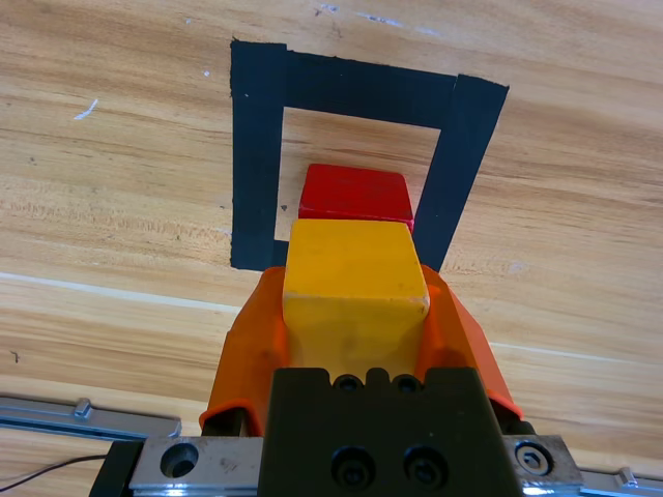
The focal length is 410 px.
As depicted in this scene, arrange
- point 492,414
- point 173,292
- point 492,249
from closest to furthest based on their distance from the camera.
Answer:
1. point 492,414
2. point 492,249
3. point 173,292

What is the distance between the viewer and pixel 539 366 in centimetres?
23.4

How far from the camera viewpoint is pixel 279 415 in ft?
0.240

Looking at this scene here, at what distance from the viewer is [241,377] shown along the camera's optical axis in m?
0.096

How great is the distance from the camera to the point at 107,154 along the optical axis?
17.2 centimetres

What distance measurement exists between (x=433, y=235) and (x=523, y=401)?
142 millimetres

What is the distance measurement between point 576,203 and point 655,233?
0.138 ft

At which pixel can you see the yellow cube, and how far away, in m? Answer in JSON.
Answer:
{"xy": [354, 285], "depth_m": 0.115}

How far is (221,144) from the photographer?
0.549 feet

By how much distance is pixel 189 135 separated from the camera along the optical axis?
0.166m

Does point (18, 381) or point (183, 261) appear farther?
point (18, 381)

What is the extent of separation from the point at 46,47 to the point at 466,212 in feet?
0.585

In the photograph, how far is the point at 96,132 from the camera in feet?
0.547

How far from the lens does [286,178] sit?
0.573 ft

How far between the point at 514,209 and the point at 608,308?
83 millimetres

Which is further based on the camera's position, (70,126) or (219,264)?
(219,264)

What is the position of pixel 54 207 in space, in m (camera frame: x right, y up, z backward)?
(-0.130, 0.023, -0.189)

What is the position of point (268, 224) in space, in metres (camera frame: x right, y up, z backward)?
(-0.029, 0.015, -0.188)
